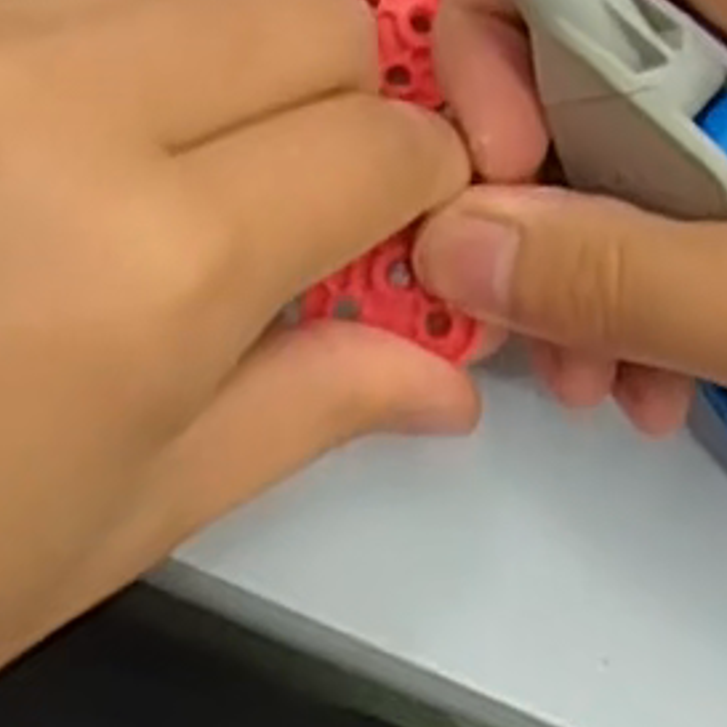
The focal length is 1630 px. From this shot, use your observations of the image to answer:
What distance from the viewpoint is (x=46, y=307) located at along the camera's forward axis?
0.150 metres

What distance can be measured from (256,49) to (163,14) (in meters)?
0.011

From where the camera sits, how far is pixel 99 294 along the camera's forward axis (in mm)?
151

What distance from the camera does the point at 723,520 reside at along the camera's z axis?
26.3cm

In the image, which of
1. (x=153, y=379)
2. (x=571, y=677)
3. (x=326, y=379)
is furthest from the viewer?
(x=571, y=677)

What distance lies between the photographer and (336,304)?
22.7 cm

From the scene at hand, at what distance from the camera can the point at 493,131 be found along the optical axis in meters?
0.218

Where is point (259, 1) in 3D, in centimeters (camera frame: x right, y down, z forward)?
(-1.1, -4.0, 17.9)

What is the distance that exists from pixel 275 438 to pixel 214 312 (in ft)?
0.176

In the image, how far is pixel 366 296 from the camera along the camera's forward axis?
8.92 inches

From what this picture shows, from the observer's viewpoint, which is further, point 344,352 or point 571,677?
point 571,677

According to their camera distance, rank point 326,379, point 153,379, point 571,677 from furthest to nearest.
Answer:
1. point 571,677
2. point 326,379
3. point 153,379

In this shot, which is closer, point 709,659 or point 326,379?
point 326,379

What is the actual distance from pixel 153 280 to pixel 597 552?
0.416 feet

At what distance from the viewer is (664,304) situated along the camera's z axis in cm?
19.8

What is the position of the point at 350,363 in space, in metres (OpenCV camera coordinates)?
(-0.002, 0.000, 0.214)

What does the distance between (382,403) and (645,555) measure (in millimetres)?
66

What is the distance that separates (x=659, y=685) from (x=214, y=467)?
9.6cm

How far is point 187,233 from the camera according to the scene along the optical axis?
15.4 centimetres

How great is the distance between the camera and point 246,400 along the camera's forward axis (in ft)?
0.668

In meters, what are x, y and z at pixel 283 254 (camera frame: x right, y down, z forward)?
(-0.008, -0.011, 0.164)

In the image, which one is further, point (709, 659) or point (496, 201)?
point (709, 659)
